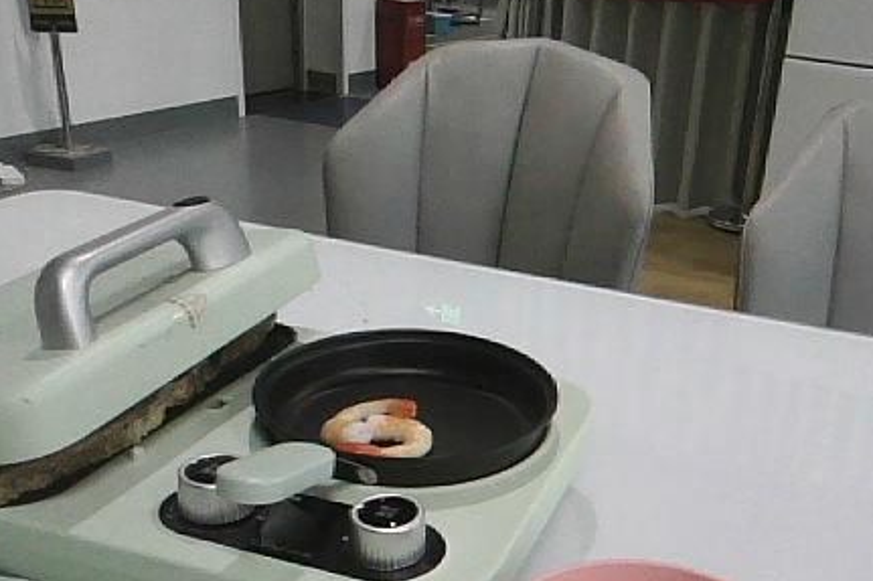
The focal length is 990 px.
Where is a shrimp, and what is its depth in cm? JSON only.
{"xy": [381, 428], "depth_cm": 52.7}
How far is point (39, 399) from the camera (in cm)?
42.3
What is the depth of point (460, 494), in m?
0.483
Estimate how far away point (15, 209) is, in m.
1.042
